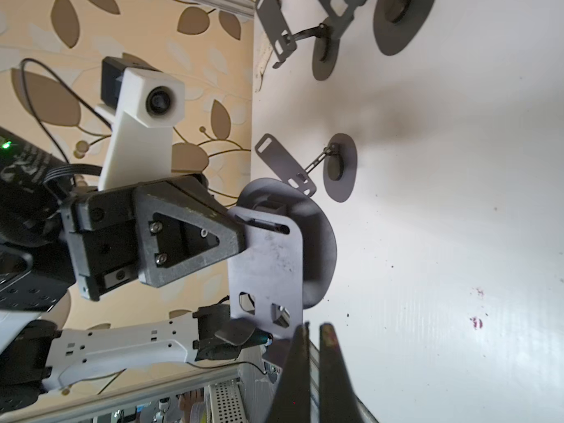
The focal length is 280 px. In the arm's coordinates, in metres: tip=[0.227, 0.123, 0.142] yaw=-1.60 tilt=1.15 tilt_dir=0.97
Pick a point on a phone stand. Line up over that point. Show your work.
Phone stand: pixel (269, 269)
Spot straight below the gripper: (537, 286)
Offset right in the image ≈ -0.093 m
Offset up in the image ≈ 0.003 m
Image right, in the arm's axes = (cos(yaw), sin(yaw)) = (cos(-1.60), sin(-1.60)) = (-0.029, -1.000)
Image up, in the arm's axes = (-sin(yaw), cos(yaw)) = (1.000, -0.029)
Move = offset right * image right + offset up * image up = -0.093 * (-0.029, -1.000) + 0.003 * (1.000, -0.029) = (0.006, 0.093) m
New position = tip + move = (0.227, 0.123) + (0.006, 0.093) = (0.233, 0.216) m
Length of the move = sqrt(0.006^2 + 0.093^2) = 0.093 m
Lined up before moving (within 0.02 m)? 0.093 >= 0.02, so no
